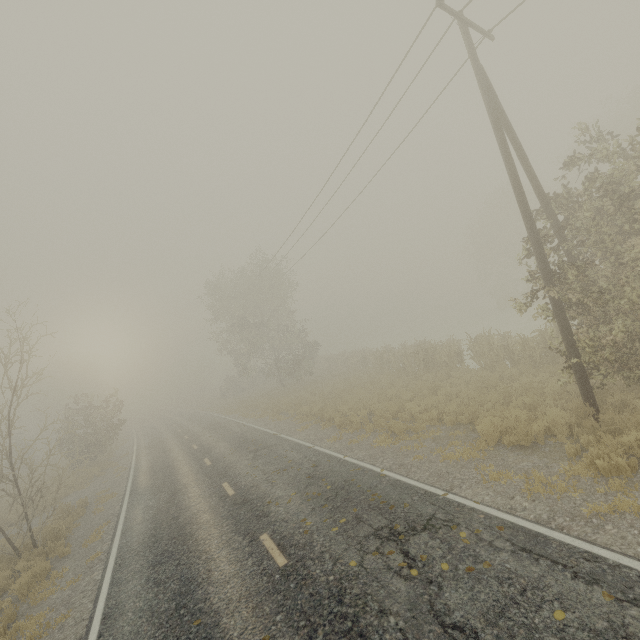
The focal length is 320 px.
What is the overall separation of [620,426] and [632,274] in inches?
152

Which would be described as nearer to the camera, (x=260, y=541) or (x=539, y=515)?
(x=539, y=515)

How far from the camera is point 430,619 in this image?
444 cm

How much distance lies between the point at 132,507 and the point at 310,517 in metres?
9.61

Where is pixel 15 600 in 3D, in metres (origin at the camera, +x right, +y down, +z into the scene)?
(-8.82, 8.13, 9.27)

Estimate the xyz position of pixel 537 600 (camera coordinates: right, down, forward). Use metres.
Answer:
(2.90, 3.74, 4.27)

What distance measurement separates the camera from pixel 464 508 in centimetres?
659

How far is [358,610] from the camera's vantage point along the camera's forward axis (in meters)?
4.94

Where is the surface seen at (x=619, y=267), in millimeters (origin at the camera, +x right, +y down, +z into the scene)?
(8584, -1505, 9172)

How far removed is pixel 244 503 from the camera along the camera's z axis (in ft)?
32.4

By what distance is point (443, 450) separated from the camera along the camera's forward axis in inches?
373

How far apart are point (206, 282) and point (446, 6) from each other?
2873cm

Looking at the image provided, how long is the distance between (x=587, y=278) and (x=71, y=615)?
16041mm

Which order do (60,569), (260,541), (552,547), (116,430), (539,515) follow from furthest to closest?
(116,430) > (60,569) > (260,541) > (539,515) > (552,547)

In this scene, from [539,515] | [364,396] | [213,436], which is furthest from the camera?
[213,436]

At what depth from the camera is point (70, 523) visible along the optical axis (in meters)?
14.0

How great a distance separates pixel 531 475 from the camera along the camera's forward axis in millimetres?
7199

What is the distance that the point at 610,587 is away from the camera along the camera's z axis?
4160 millimetres

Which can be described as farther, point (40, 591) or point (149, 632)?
point (40, 591)

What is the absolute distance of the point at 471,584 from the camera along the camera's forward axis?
15.7ft
